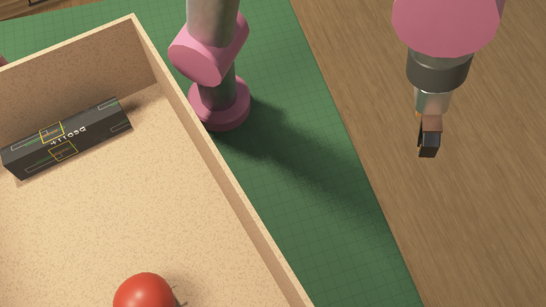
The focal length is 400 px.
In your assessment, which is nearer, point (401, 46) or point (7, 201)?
point (7, 201)

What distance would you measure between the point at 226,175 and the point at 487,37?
0.310 metres

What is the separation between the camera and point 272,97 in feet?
2.413

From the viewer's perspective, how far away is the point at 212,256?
611mm

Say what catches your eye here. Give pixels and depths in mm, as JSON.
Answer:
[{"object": "box", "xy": [64, 139], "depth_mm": 632}]

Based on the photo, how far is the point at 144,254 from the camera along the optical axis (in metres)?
0.609

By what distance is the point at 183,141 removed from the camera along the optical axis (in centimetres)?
69.0

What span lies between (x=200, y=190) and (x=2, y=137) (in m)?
0.330

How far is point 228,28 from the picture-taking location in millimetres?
498

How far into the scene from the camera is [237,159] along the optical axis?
0.682m

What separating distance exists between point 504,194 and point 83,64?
62.90 inches

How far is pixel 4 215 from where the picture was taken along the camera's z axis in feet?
2.058

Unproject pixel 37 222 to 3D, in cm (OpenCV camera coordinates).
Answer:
(-37.1, 10.9, 62.4)

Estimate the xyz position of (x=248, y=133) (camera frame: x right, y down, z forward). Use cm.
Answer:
(-4.3, -3.5, 70.3)

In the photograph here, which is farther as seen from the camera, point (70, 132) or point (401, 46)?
point (401, 46)

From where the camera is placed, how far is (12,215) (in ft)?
2.059

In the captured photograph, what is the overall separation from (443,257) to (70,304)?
1308mm

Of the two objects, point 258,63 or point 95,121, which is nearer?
point 95,121
